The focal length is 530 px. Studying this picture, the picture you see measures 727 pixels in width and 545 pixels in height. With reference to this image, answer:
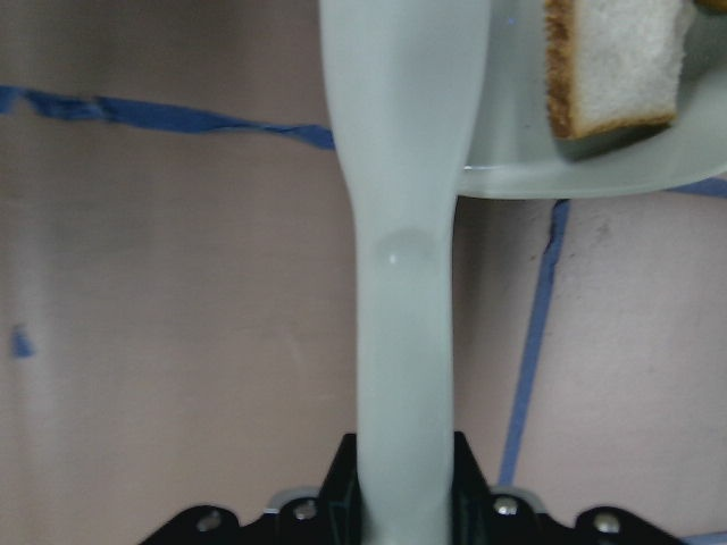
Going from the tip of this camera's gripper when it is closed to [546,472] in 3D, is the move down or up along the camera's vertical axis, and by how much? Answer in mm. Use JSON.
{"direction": "down", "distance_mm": 59}

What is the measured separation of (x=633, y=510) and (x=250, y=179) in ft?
1.026

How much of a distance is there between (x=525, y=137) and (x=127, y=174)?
0.555 feet

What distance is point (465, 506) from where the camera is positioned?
4.85 inches

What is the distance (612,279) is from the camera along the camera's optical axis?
11.23 inches

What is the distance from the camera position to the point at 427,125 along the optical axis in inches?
5.57

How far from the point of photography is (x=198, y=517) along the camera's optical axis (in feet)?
0.349

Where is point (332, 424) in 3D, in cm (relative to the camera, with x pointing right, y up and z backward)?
(-1.7, -7.5, -26.5)

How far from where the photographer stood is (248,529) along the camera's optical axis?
10.4 centimetres

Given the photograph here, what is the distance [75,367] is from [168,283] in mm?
54

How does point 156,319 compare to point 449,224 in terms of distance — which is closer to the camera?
point 449,224

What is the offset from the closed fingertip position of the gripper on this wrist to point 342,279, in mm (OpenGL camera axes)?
(-24, 55, -85)

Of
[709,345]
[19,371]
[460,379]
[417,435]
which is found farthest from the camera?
[709,345]

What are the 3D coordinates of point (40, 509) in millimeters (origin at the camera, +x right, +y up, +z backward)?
(-148, -107, -238)

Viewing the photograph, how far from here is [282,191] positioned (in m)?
0.228

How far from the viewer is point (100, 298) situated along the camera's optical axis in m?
0.220

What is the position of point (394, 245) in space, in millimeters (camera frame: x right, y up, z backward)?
(8, 8, -141)

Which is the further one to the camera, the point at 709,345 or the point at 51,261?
the point at 709,345

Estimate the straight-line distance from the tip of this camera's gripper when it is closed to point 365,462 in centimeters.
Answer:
3.0

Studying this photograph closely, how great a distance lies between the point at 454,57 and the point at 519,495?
0.366 feet

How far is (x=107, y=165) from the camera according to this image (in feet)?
0.681

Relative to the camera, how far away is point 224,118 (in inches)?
8.39

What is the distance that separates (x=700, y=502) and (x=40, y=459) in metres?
0.393

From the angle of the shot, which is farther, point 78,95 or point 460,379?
point 460,379

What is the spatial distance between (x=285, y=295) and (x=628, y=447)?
23.4 centimetres

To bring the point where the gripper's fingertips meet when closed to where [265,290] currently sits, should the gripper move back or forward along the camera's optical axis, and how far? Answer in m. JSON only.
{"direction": "forward", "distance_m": 0.077}

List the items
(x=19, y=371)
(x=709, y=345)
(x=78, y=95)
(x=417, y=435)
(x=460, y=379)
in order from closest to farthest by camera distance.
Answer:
(x=417, y=435)
(x=78, y=95)
(x=19, y=371)
(x=460, y=379)
(x=709, y=345)
